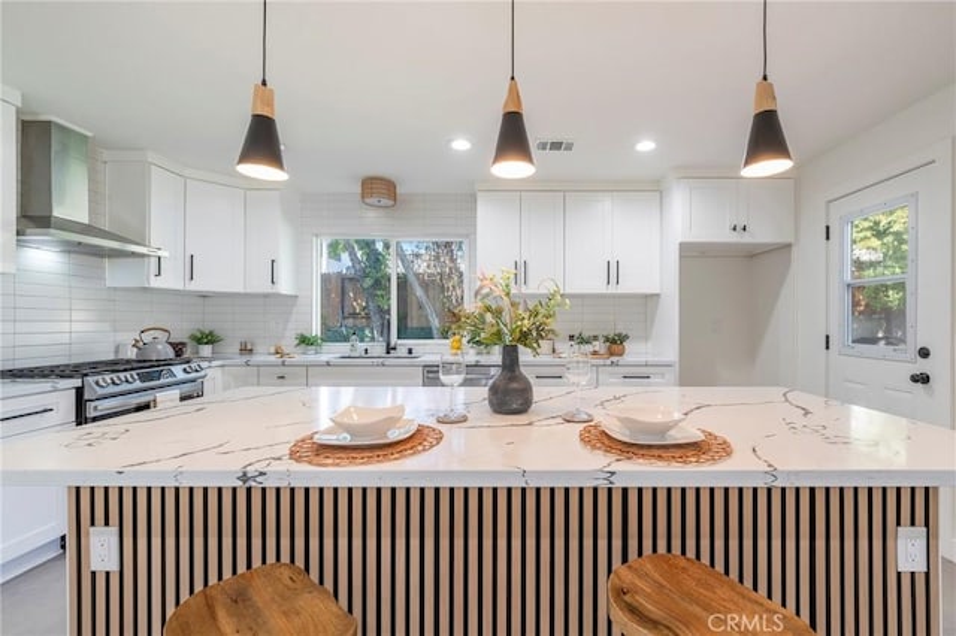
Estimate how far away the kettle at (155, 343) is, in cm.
310.4
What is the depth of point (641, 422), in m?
1.183
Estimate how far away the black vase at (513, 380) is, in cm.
154.0
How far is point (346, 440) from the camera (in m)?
1.193
